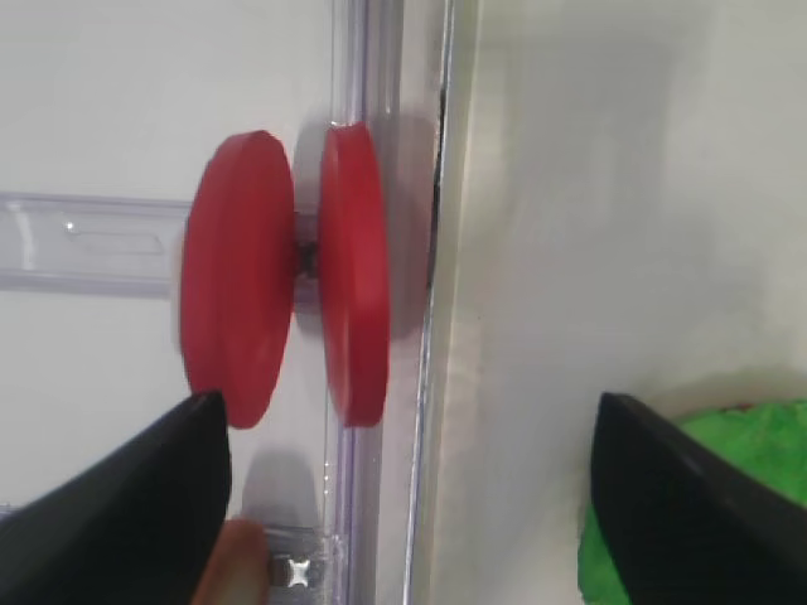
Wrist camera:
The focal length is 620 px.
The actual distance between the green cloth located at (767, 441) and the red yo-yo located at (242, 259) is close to 17.6 cm.
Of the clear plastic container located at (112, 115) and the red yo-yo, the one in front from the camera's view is the red yo-yo.
